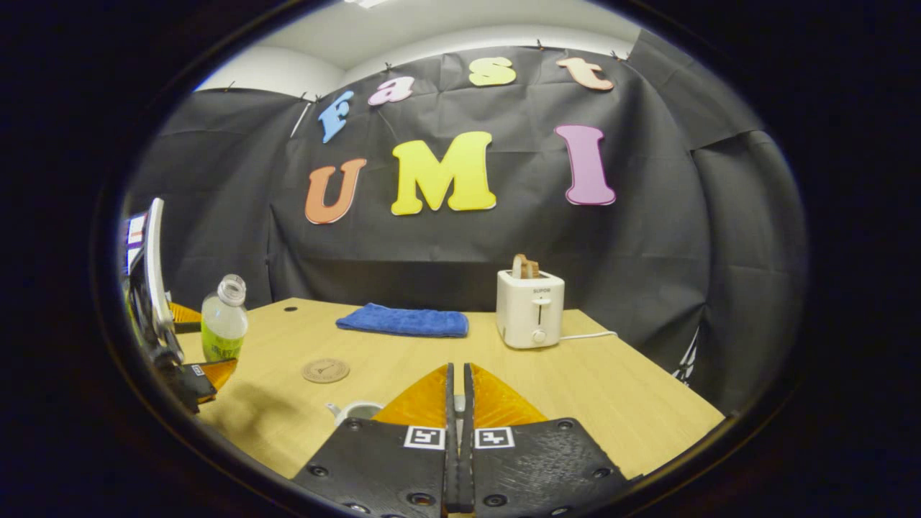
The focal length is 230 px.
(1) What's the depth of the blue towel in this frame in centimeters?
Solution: I'd estimate 59.0 centimetres.
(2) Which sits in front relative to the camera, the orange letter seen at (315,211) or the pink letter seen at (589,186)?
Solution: The pink letter is nearer the lens.
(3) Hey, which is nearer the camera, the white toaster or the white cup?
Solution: The white cup, I think.
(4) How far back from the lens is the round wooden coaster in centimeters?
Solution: It's roughly 31.2 centimetres from the lens.
